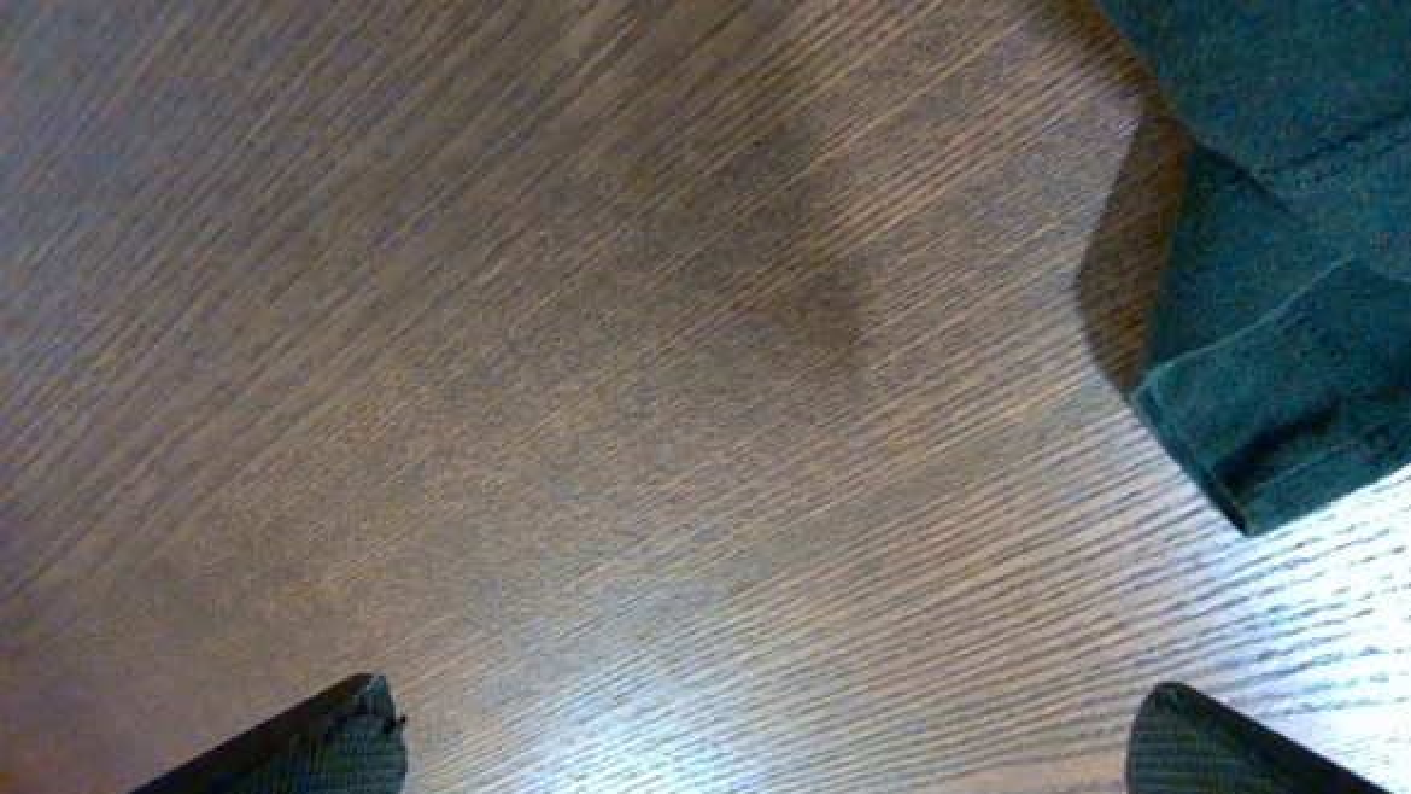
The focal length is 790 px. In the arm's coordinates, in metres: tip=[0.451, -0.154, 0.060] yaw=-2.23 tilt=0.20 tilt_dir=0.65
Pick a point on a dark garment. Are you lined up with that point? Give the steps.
Dark garment: at (1347, 329)
Spot straight below the gripper: (828, 489)
Offset right in the picture ≈ 0.082 m
Offset up in the picture ≈ 0.038 m
Picture right, in the arm's axes = (cos(yaw), sin(yaw)) = (cos(-2.23), sin(-2.23)) = (-0.612, -0.790)
Picture up, in the arm's axes = (-sin(yaw), cos(yaw)) = (0.790, -0.612)
Move = offset right · picture right + offset up · picture up = 0.082 · (-0.612, -0.790) + 0.038 · (0.790, -0.612) = (-0.020, -0.088) m
Target = tip + move = (0.451, -0.154) + (-0.020, -0.088) = (0.431, -0.242) m
Length of the move = √((-0.020)² + (-0.088)²) = 0.090 m
Lined up (within 0.02 m)? 0.090 ≥ 0.02, so no
